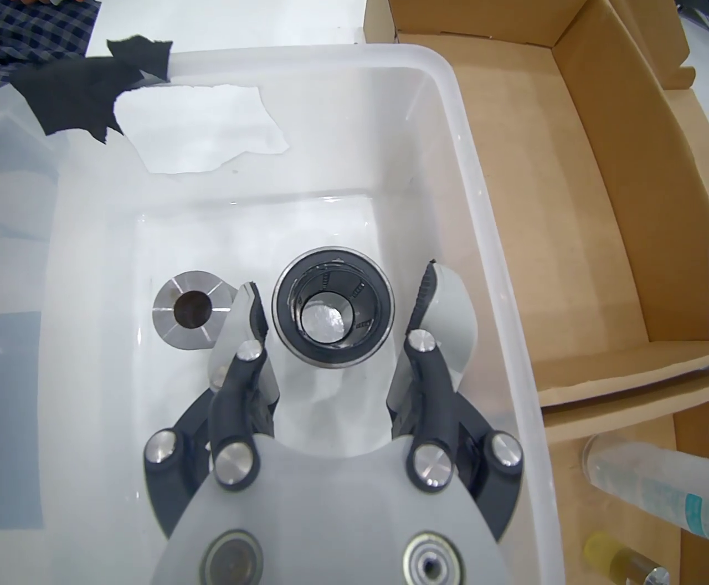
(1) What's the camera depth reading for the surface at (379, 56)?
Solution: 10.5 cm
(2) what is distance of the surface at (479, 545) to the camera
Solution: 4.5 cm
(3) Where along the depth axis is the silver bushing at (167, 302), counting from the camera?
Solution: 12.5 cm
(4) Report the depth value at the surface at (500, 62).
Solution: 23.8 cm
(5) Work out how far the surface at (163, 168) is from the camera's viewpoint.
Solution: 14.8 cm
